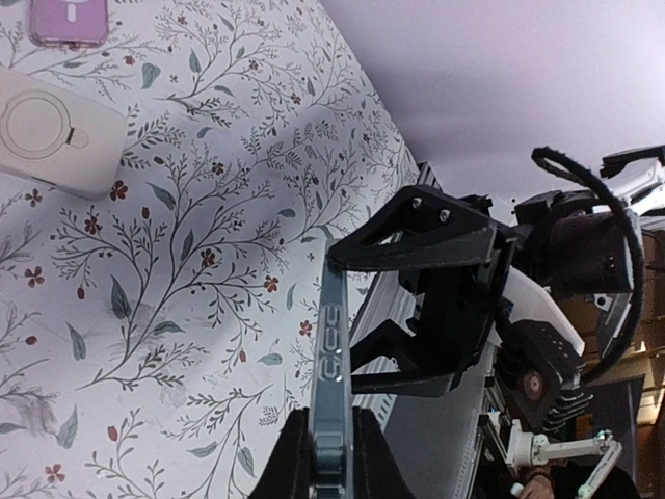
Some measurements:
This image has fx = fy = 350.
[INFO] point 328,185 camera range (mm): 452
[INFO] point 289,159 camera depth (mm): 402
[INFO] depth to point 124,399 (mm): 206
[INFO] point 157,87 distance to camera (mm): 280
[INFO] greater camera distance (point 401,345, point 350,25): point 350,25
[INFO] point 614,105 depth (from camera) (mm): 498
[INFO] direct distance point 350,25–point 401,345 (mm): 629
